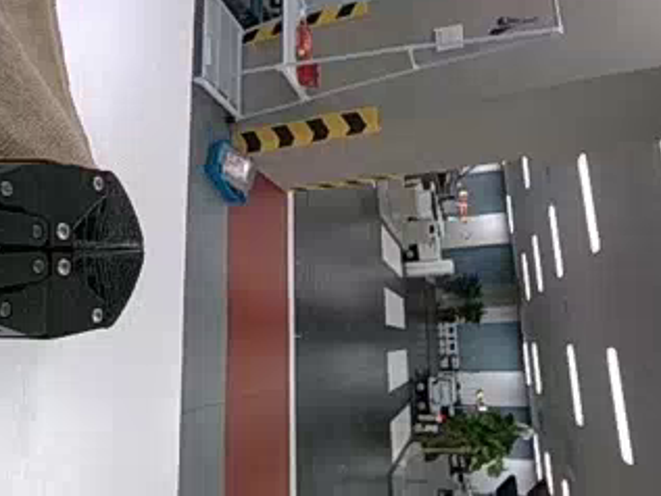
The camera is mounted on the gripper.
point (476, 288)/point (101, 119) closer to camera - Point (101, 119).
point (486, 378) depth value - 1412 centimetres.
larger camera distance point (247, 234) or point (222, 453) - Point (247, 234).
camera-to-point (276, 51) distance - 243 centimetres.
